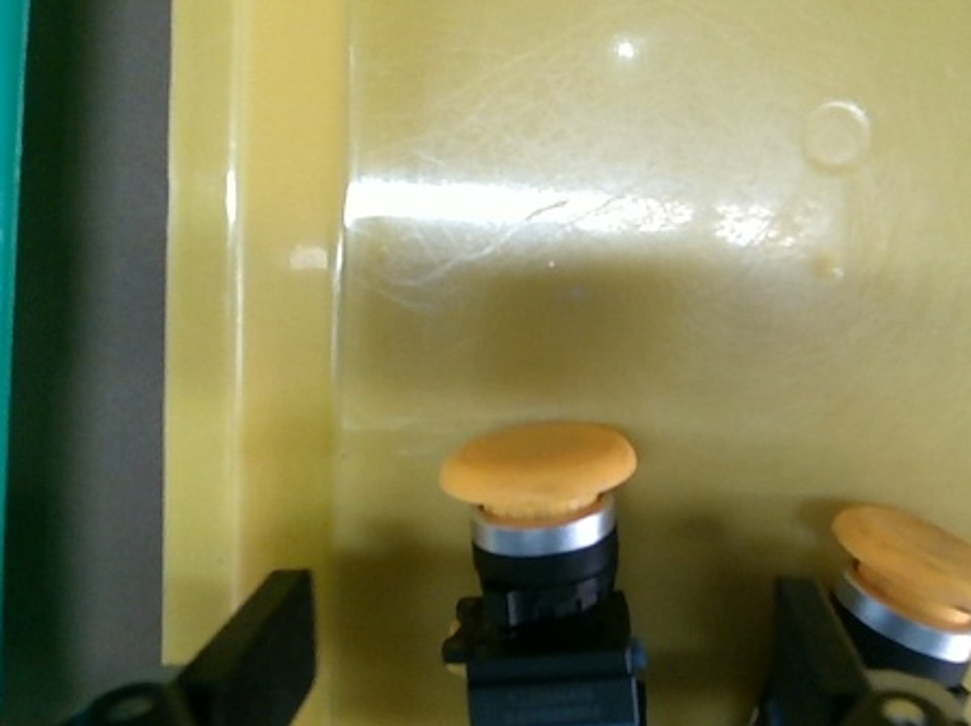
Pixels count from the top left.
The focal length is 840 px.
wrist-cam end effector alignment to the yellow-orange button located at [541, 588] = 0.2 cm to the left, then 0.4 cm up
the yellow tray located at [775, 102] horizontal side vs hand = right
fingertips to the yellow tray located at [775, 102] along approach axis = 3.2 cm
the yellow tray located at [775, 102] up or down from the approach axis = up
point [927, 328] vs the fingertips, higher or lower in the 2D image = higher
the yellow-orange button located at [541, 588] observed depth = 16.1 cm
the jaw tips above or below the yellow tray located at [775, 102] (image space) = below
